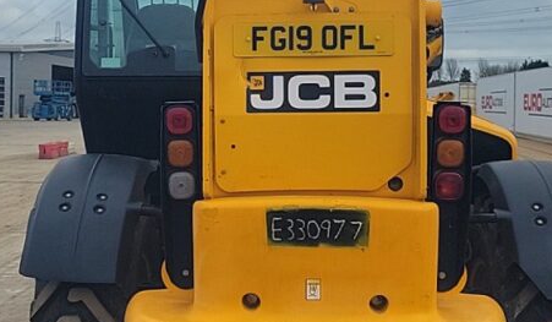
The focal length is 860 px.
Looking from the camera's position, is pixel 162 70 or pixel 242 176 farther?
pixel 162 70

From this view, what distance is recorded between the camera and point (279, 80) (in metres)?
3.76

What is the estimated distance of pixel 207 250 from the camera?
143 inches

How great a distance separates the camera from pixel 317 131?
3.73m

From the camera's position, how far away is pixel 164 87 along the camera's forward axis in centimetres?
530

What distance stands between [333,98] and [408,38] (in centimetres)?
43

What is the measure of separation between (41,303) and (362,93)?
1771mm

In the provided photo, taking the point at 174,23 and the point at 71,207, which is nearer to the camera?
the point at 71,207

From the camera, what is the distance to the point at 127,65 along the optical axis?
535 centimetres

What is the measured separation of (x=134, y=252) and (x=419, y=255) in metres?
1.42

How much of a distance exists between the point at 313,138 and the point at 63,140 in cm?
3321

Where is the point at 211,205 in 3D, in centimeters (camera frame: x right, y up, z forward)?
(-27, -19, 363)

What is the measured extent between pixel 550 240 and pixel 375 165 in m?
0.88

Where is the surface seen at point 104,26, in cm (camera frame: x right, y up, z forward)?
(-109, 86, 541)

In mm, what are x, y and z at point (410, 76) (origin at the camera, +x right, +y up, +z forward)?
(593, 373, 3768)

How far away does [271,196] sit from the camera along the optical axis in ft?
12.2

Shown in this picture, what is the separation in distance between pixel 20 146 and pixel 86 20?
28.3 m

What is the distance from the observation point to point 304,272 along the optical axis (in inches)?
142

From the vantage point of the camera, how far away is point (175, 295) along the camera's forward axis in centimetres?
390

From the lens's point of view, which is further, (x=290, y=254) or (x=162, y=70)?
(x=162, y=70)

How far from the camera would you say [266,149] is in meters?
3.72
